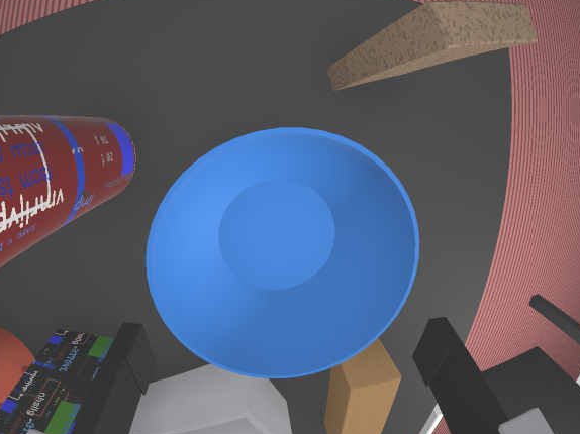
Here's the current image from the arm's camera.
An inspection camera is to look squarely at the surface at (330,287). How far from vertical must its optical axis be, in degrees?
~47°
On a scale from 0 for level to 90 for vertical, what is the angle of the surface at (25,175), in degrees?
~90°
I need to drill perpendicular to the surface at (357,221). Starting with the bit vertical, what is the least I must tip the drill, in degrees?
~48°
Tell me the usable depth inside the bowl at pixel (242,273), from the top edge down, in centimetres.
~5 cm
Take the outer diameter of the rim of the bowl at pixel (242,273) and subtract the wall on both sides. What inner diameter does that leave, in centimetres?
~13 cm
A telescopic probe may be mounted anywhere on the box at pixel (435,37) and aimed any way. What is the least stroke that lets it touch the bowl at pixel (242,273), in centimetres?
~3 cm
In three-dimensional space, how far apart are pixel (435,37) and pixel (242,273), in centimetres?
~17 cm
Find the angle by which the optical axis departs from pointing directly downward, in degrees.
~19°
